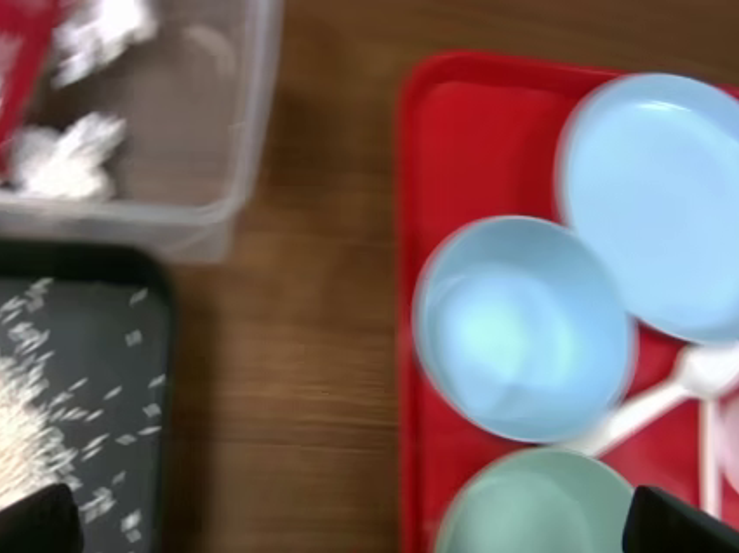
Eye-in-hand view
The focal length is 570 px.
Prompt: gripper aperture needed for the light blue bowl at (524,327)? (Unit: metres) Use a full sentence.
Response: The width of the light blue bowl at (524,327) is 0.120 metres.

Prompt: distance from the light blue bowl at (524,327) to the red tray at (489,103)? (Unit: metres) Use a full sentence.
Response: The segment joining the light blue bowl at (524,327) and the red tray at (489,103) has a length of 0.150 metres.

